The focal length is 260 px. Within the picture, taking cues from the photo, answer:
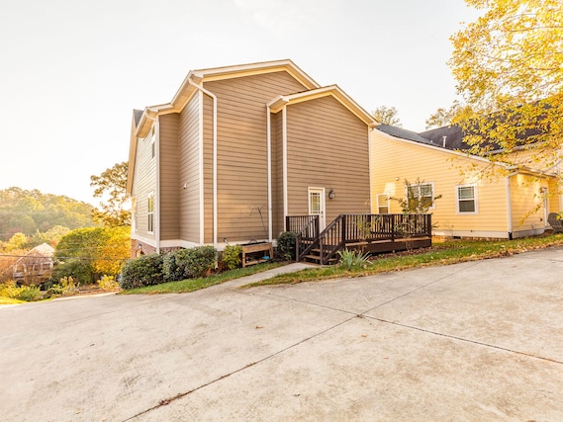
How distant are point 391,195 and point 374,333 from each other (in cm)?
1346

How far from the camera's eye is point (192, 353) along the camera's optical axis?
3055 mm

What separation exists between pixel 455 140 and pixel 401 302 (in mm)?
19015

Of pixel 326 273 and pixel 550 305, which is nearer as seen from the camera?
pixel 550 305

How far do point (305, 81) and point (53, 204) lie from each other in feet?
302

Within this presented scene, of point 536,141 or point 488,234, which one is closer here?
point 536,141

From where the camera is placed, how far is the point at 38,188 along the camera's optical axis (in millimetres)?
77442

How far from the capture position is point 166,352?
10.4 ft

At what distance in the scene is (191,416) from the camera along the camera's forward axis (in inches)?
78.0

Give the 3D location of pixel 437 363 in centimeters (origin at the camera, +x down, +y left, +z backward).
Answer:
(139, -142, -240)

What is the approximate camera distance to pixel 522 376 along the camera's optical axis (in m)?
2.14

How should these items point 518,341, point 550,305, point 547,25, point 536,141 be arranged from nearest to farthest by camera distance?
point 518,341
point 550,305
point 547,25
point 536,141

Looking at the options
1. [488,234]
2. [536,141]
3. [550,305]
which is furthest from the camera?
[488,234]

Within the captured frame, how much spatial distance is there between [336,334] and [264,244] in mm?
6082

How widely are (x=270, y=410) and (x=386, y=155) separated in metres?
16.1

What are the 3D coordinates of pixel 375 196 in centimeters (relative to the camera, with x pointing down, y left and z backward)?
(-92, -576, -1617)

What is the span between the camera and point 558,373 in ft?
7.02

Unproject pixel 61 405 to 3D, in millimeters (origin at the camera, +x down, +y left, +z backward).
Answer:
(1732, 1955, -2336)

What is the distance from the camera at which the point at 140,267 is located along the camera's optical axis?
9207 millimetres

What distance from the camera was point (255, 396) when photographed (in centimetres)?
213

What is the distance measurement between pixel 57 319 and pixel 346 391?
5939mm

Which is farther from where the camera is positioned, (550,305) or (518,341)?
(550,305)

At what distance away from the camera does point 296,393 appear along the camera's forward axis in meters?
2.11
